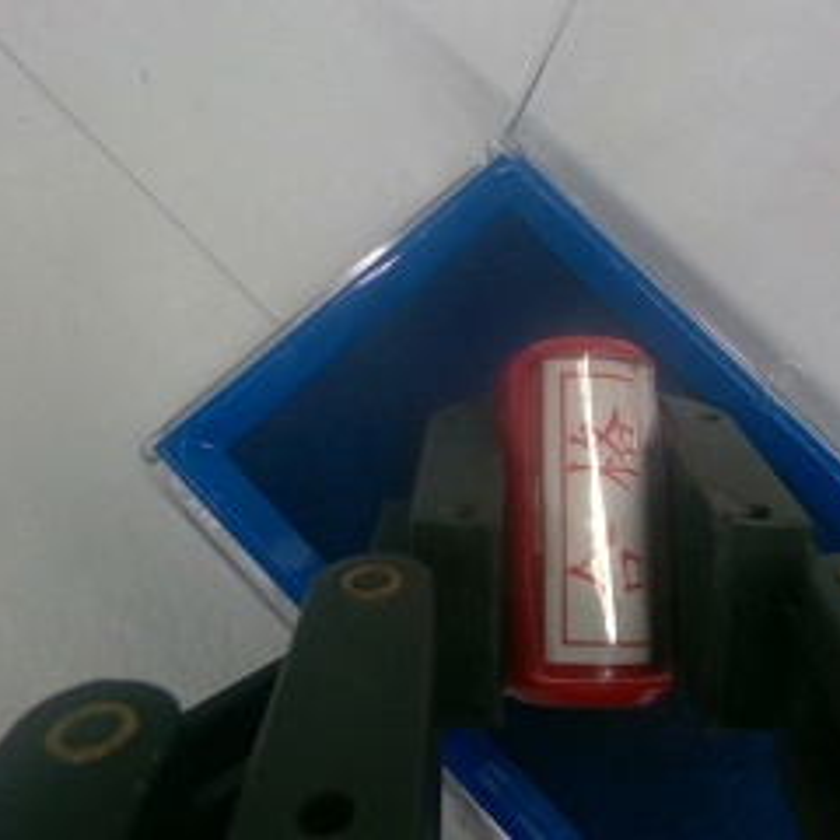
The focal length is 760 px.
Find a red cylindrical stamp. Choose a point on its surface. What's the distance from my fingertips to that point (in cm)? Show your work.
Where the fingertips would meet: at (566, 463), depth ≈ 11.2 cm
Red cylindrical stamp: at (575, 386), depth ≈ 9.1 cm
Forward = object depth − fingertip depth = 9.1 − 11.2 = -2.1 cm
Right of the fingertips ≈ -0.1 cm
Down from the fingertips ≈ -1.0 cm
Distance = √(forward² + right² + down²) = √((-2.1)² + (-0.1)² + (-1.0)²) = 2.3 cm
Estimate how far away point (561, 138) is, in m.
0.16
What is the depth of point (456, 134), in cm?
15.9
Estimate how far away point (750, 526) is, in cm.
7.1
